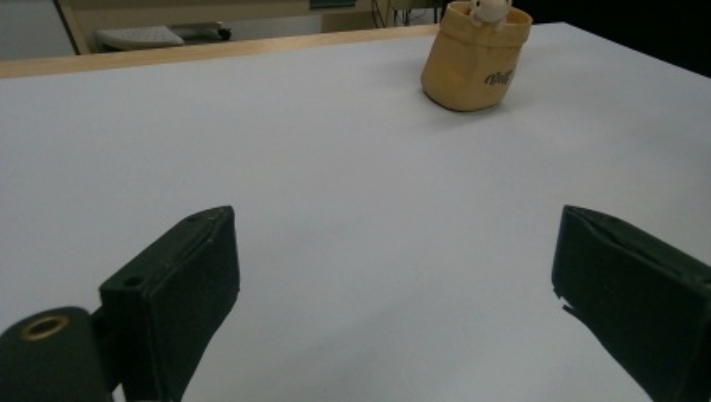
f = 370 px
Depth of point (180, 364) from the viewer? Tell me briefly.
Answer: Relative to the camera, point (180, 364) sits at a depth of 0.066 m.
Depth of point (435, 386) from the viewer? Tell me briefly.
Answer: Relative to the camera, point (435, 386) sits at a depth of 0.150 m.
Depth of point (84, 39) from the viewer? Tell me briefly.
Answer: Relative to the camera, point (84, 39) sits at a depth of 1.127 m.
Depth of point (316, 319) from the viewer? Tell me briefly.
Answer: Relative to the camera, point (316, 319) sits at a depth of 0.166 m.
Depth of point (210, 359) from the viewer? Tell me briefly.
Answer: Relative to the camera, point (210, 359) sits at a depth of 0.148 m.
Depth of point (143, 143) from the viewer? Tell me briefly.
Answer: Relative to the camera, point (143, 143) sits at a depth of 0.250 m.
